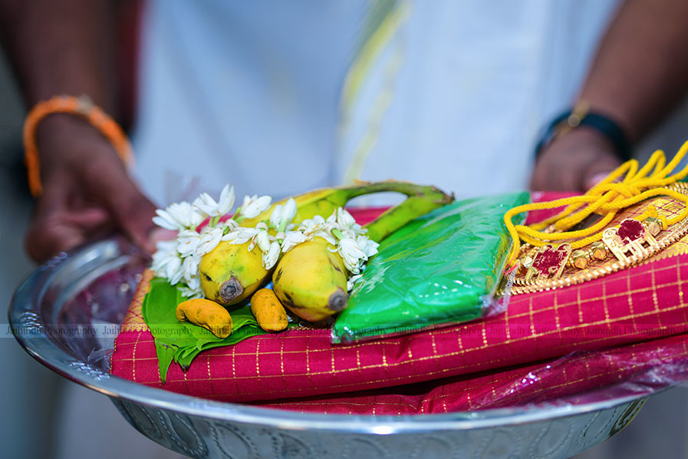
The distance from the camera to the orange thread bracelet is 655 millimeters.
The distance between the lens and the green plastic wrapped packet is 360 millimeters.
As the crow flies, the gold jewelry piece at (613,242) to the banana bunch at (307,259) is 138 millimeters.
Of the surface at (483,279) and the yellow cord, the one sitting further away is the yellow cord.
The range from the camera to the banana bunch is 362 millimeters.
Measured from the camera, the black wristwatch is 602 millimeters away.
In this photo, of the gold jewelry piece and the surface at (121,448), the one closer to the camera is the gold jewelry piece.
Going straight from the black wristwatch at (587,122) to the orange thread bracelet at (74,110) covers 403 millimeters.
